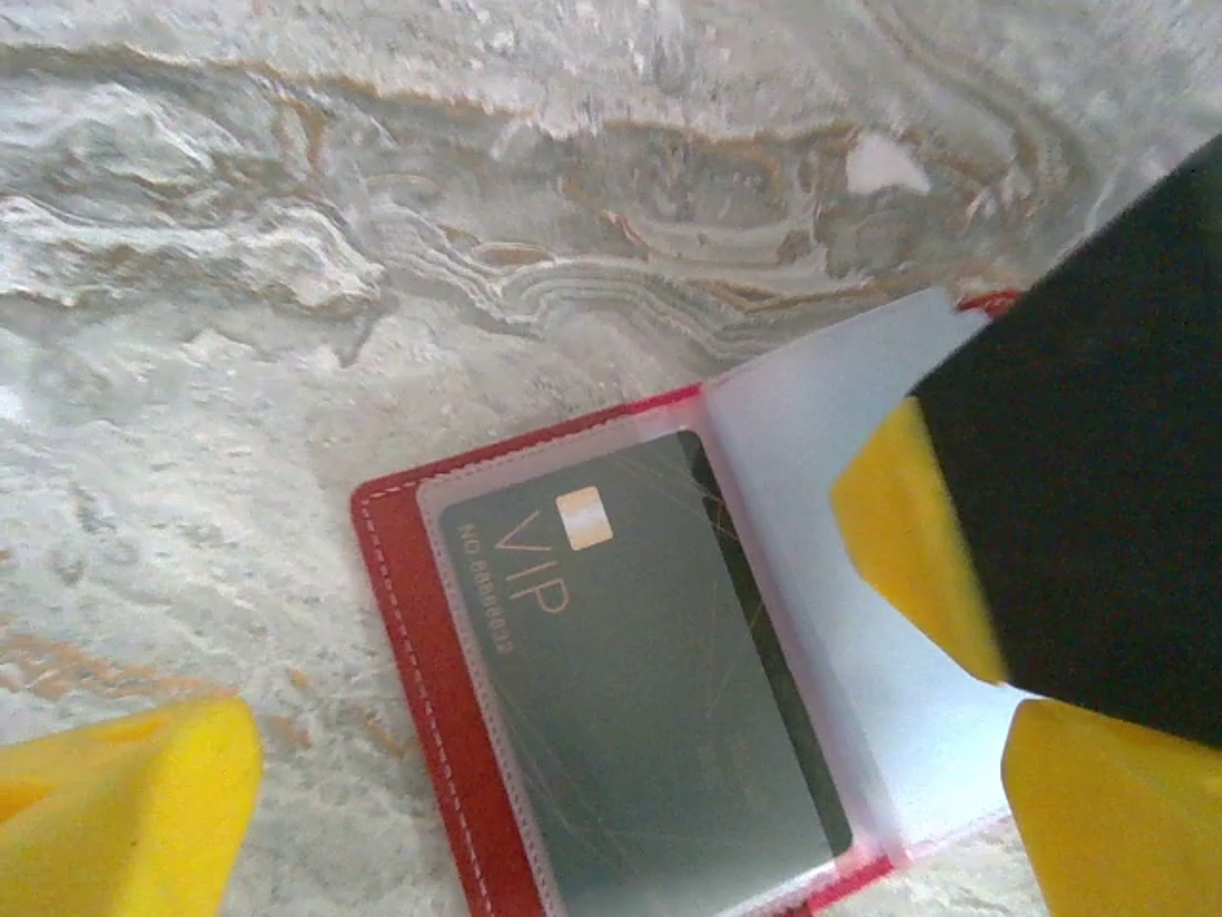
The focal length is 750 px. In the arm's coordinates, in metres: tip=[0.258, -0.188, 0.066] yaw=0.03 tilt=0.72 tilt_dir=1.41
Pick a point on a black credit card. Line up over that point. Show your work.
Black credit card: at (655, 725)
Spot straight below the gripper: (590, 714)
Offset right in the image ≈ 0.013 m
Offset up in the image ≈ -0.001 m
Image right, in the arm's axes = (cos(yaw), sin(yaw)) = (cos(0.03), sin(0.03)) = (1.000, 0.030)
Image up, in the arm's axes = (-sin(yaw), cos(yaw)) = (-0.030, 1.000)
Move = offset right × image right + offset up × image up = 0.013 × (1.000, 0.030) + (-0.001) × (-0.030, 1.000) = (0.013, -0.001) m
Goal = tip + move = (0.258, -0.188) + (0.013, -0.001) = (0.271, -0.189) m
Distance to move = √(0.013² + (-0.001)²) = 0.013 m
Lined up to begin with (within 0.02 m)? 0.013 < 0.02, so yes
